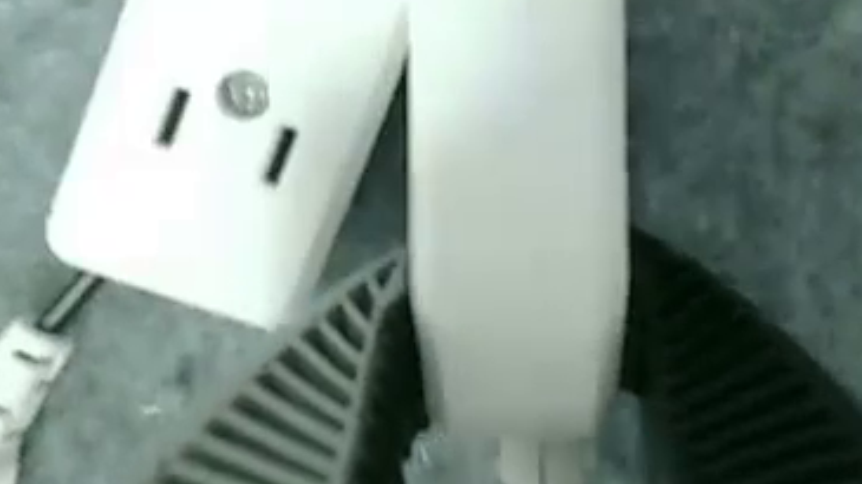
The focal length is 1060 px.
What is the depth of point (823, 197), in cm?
12.6
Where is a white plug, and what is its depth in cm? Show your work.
Position in the image: (256, 55)
Opposite edges: (124, 10), (389, 106)
Span in pixels = √((389 − 124)² + (106 − 10)²) = 282 px
Real span ≈ 2.9 cm
Depth = focal length × real span ÷ span in pixels = 1060 × 2.9 ÷ 282 = 10.9 cm
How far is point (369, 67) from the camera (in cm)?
11.2
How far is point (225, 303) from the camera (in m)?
0.11
